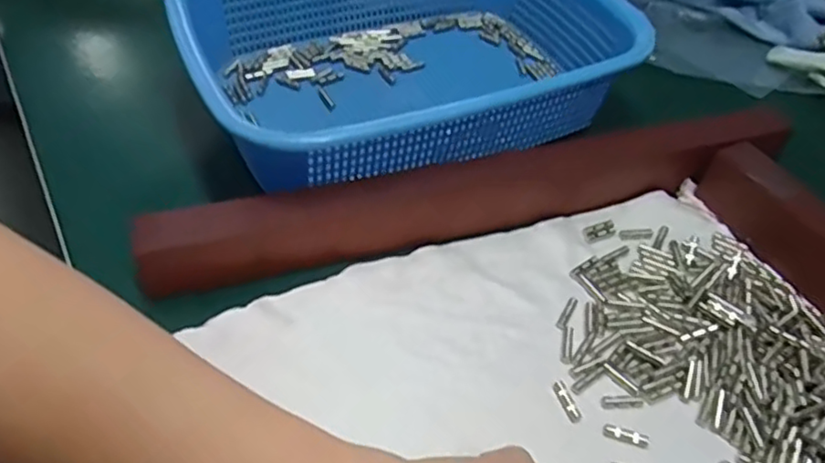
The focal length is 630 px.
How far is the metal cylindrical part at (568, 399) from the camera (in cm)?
30.6
